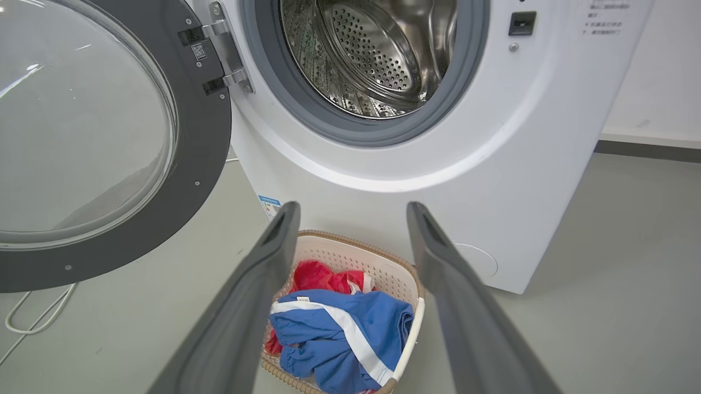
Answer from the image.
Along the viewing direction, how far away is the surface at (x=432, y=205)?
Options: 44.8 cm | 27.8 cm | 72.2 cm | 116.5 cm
44.8 cm
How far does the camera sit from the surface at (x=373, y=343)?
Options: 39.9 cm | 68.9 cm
39.9 cm
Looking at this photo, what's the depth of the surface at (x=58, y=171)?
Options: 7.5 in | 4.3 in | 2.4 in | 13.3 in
13.3 in
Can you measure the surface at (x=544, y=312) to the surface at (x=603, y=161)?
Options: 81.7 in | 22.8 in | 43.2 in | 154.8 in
22.8 in
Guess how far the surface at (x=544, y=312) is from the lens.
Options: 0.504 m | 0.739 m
0.504 m
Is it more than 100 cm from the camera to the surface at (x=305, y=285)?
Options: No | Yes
No
